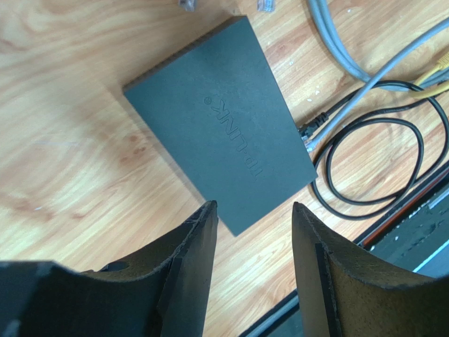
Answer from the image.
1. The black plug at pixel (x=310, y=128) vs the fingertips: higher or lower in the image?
Higher
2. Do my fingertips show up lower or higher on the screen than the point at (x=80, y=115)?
Lower
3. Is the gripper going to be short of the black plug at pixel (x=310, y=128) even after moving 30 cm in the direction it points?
No
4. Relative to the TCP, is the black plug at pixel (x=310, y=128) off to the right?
Yes
